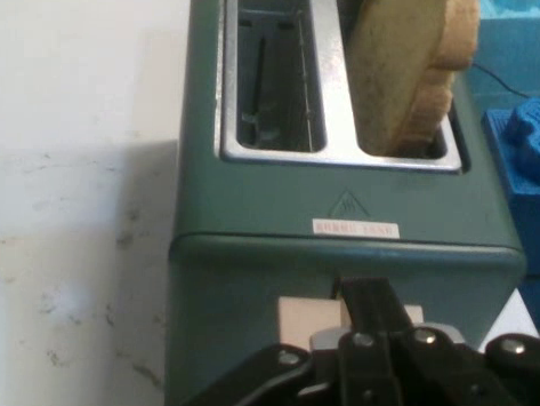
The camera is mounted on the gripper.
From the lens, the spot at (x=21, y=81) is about 51 cm away.
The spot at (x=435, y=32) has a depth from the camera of 26 cm.
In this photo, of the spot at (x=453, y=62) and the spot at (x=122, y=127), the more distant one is the spot at (x=122, y=127).
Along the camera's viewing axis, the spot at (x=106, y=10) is 57 cm out.
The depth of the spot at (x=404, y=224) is 25 cm.
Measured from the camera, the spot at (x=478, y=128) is 29 cm away.
